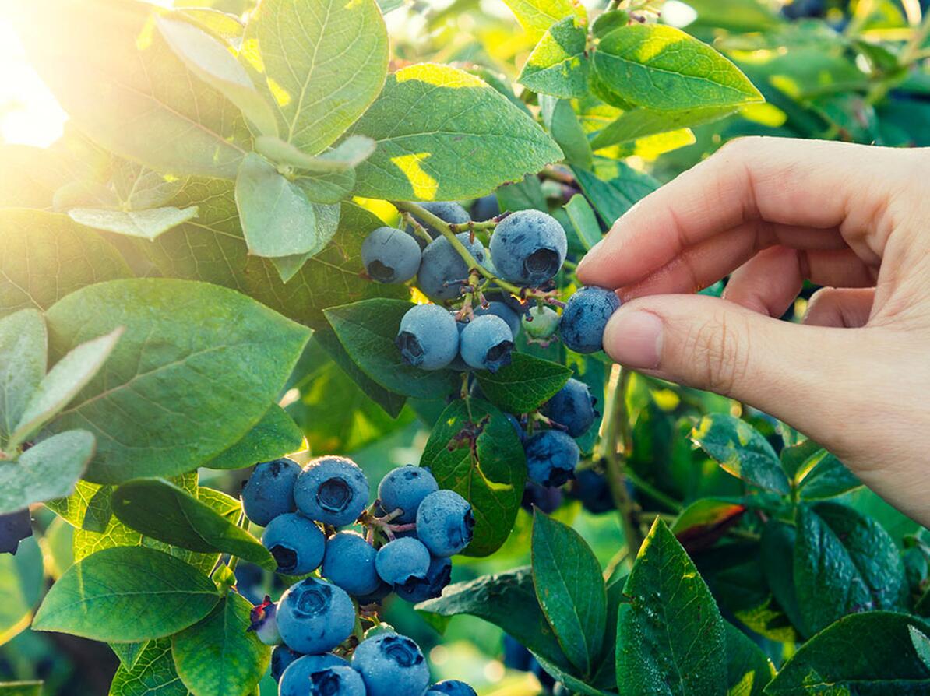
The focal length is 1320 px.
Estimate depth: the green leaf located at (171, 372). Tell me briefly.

Approximately 24.8 centimetres.

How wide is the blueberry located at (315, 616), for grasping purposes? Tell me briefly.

My estimate is 1.5 centimetres.

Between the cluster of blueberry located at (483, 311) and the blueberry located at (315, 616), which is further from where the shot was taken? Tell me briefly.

That's the cluster of blueberry.

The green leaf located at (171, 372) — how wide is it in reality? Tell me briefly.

Around 3.7 centimetres across.

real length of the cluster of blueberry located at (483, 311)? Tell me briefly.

I'd guess 5.6 centimetres.

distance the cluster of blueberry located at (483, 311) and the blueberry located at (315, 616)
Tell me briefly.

My estimate is 8.1 centimetres.

